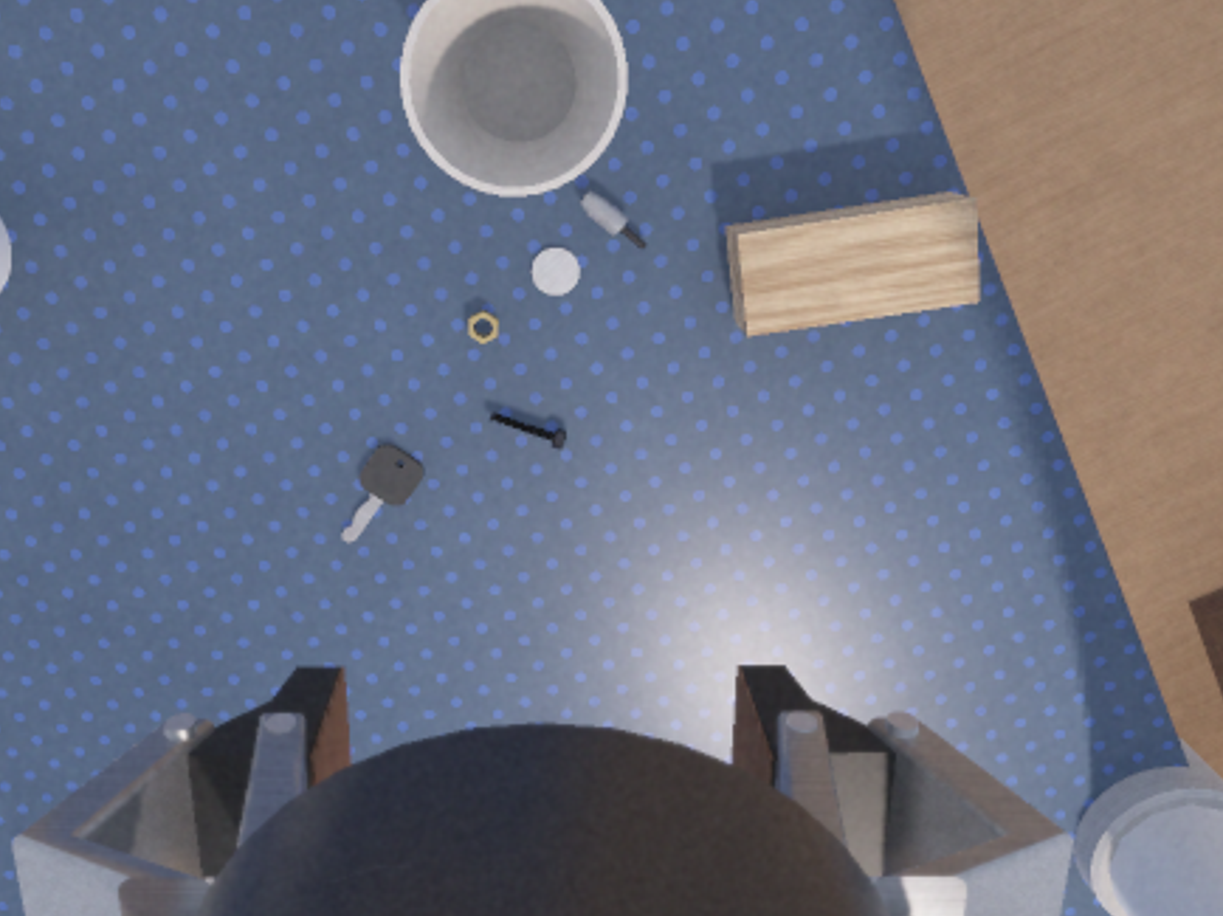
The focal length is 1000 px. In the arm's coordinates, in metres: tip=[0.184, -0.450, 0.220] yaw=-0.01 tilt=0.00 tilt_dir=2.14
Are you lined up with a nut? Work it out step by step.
Nut: pixel (480, 336)
Going straight down, the gripper lands at: (540, 332)
Error right in the image ≈ -0.028 m
Error up in the image ≈ 0.000 m
Image right, in the arm's axes = (cos(yaw), sin(yaw)) = (cos(-0.01), sin(-0.01)) = (1.000, -0.010)
Image up, in the arm's axes = (-sin(yaw), cos(yaw)) = (0.010, 1.000)
Move = error right × image right + error up × image up = -0.028 × (1.000, -0.010) + 0.000 × (0.010, 1.000) = (-0.028, 0.000) m
New position = tip + move = (0.184, -0.450) + (-0.028, 0.000) = (0.156, -0.450) m
Distance to move = √((-0.028)² + 0.000²) = 0.028 m
Lined up (within 0.02 m)? 0.028 ≥ 0.02, so no
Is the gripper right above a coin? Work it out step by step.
Coin: pixel (556, 271)
Going straight down, the gripper lands at: (540, 332)
Error right in the image ≈ 0.007 m
Error up in the image ≈ 0.028 m
Image right, in the arm's axes = (cos(yaw), sin(yaw)) = (cos(-0.01), sin(-0.01)) = (1.000, -0.010)
Image up, in the arm's axes = (-sin(yaw), cos(yaw)) = (0.010, 1.000)
Move = error right × image right + error up × image up = 0.007 × (1.000, -0.010) + 0.028 × (0.010, 1.000) = (0.007, 0.028) m
New position = tip + move = (0.184, -0.450) + (0.007, 0.028) = (0.191, -0.422) m
Distance to move = √(0.007² + 0.028²) = 0.029 m
Lined up (within 0.02 m)? 0.029 ≥ 0.02, so no
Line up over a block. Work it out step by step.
Block: pixel (855, 263)
Going straight down, the gripper lands at: (540, 332)
Error right in the image ≈ 0.132 m
Error up in the image ≈ 0.035 m
Image right, in the arm's axes = (cos(yaw), sin(yaw)) = (cos(-0.01), sin(-0.01)) = (1.000, -0.010)
Image up, in the arm's axes = (-sin(yaw), cos(yaw)) = (0.010, 1.000)
Move = error right × image right + error up × image up = 0.132 × (1.000, -0.010) + 0.035 × (0.010, 1.000) = (0.132, 0.034) m
New position = tip + move = (0.184, -0.450) + (0.132, 0.034) = (0.316, -0.416) m
Distance to move = √(0.132² + 0.034²) = 0.136 m
Lined up to begin with (within 0.02 m)? 0.136 ≥ 0.02, so no
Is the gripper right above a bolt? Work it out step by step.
Bolt: pixel (534, 429)
Going straight down, the gripper lands at: (540, 332)
Error right in the image ≈ -0.004 m
Error up in the image ≈ -0.045 m
Image right, in the arm's axes = (cos(yaw), sin(yaw)) = (cos(-0.01), sin(-0.01)) = (1.000, -0.010)
Image up, in the arm's axes = (-sin(yaw), cos(yaw)) = (0.010, 1.000)
Move = error right × image right + error up × image up = -0.004 × (1.000, -0.010) + (-0.045) × (0.010, 1.000) = (-0.004, -0.045) m
New position = tip + move = (0.184, -0.450) + (-0.004, -0.045) = (0.180, -0.495) m
Distance to move = √((-0.004)² + (-0.045)²) = 0.045 m
Lined up (within 0.02 m)? 0.045 ≥ 0.02, so no
